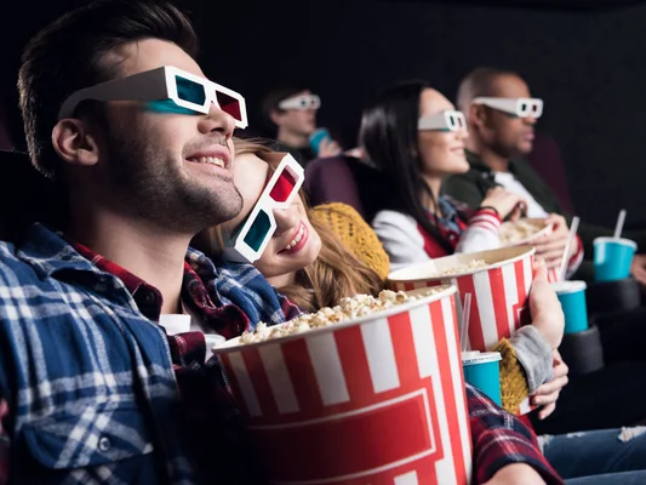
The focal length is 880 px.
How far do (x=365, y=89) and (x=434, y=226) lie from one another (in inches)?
103

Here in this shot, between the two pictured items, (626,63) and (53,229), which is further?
(626,63)

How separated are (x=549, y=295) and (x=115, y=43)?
0.74m

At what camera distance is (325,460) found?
2.70 ft

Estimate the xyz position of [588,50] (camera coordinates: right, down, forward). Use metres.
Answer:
(1.54, -1.12, 5.14)

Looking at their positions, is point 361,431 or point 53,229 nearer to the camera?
point 361,431

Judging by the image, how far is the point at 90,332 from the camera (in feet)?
3.16

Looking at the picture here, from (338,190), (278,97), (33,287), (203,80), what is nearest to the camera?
(33,287)

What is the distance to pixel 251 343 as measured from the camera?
0.81 m

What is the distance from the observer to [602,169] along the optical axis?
5.18 meters

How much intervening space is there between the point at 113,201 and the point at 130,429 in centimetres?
34

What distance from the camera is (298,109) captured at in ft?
14.4

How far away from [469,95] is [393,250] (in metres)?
1.56

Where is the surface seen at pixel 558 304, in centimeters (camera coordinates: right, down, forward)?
(36, 9, 134)

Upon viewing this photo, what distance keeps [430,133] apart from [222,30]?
2129 mm

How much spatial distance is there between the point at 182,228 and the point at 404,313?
43 cm

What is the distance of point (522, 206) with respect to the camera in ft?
8.90

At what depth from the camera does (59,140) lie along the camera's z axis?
3.93 ft

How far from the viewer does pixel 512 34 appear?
16.7 ft

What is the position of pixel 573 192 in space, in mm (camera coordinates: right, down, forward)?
(1493, -299, 5256)

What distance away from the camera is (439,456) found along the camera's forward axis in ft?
2.79

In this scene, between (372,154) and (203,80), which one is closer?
(203,80)

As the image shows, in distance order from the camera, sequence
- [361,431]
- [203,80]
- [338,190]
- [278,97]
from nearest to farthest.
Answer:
[361,431] → [203,80] → [338,190] → [278,97]
